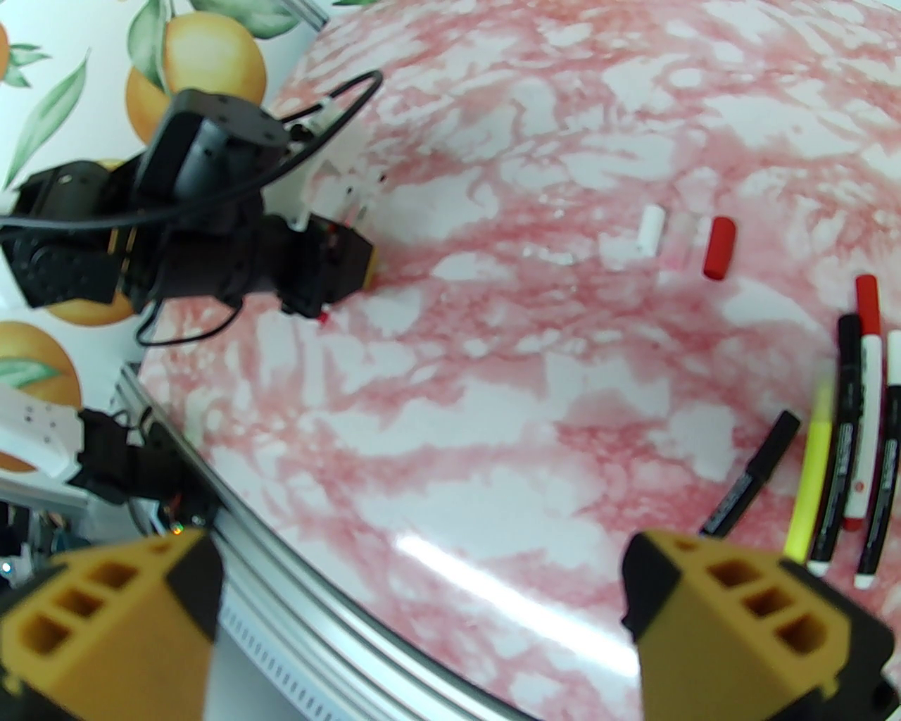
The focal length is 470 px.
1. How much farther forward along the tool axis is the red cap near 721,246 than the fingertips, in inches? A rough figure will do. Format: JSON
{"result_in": 7}
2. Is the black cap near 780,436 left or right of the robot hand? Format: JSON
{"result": "right"}
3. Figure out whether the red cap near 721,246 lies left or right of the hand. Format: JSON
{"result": "right"}
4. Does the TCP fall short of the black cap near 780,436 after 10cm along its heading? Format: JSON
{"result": false}
